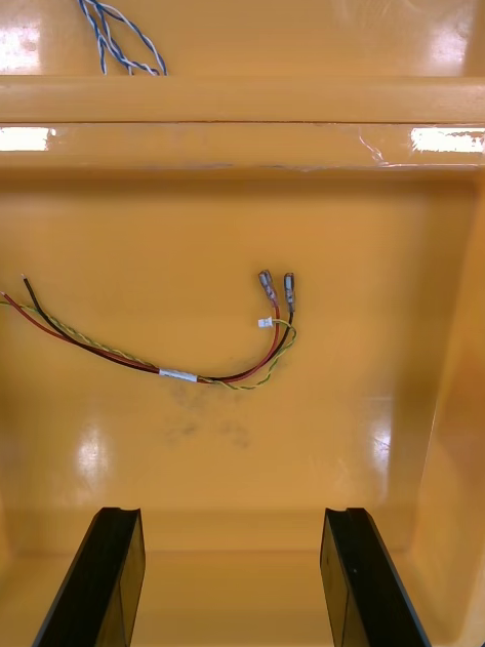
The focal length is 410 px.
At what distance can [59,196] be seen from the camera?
21.5 centimetres

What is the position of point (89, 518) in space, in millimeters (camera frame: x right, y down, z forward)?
(-110, 141, 287)

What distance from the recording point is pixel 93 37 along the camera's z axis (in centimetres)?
19.0

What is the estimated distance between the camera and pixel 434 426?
270 millimetres

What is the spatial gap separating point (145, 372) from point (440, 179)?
202mm

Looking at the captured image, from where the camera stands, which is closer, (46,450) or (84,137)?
(84,137)

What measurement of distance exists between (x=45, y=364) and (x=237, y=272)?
0.433 feet

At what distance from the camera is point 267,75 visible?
0.199 meters

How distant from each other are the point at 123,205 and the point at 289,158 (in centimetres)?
10.5

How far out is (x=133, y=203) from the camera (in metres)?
0.217

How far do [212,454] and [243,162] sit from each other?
19.4 cm

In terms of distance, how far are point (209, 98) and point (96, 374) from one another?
0.174 meters

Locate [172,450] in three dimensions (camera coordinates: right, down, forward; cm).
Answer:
(-4.7, 8.6, 27.2)

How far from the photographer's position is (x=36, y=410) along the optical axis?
0.258 metres

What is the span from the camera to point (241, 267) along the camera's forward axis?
0.760 feet

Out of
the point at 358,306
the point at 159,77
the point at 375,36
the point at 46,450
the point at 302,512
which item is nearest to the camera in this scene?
the point at 159,77

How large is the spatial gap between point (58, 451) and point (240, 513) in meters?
0.134

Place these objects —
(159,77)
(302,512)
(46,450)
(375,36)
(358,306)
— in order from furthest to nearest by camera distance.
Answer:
1. (302,512)
2. (46,450)
3. (358,306)
4. (375,36)
5. (159,77)

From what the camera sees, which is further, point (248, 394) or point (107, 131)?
point (248, 394)

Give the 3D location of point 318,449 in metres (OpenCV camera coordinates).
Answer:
(0.051, 0.086, 0.275)

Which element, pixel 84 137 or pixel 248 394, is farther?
pixel 248 394

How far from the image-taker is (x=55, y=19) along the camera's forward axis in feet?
0.615

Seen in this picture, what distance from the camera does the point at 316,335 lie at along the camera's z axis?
0.247 m
